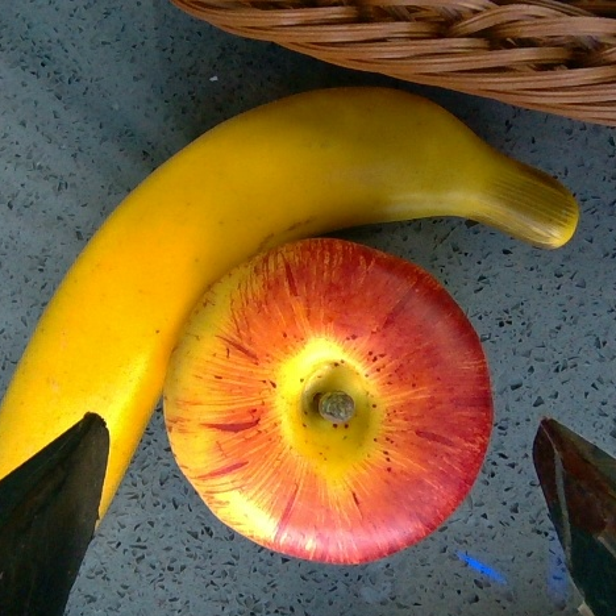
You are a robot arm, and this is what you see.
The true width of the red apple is 2.5 in.
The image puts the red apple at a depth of 3.9 in.
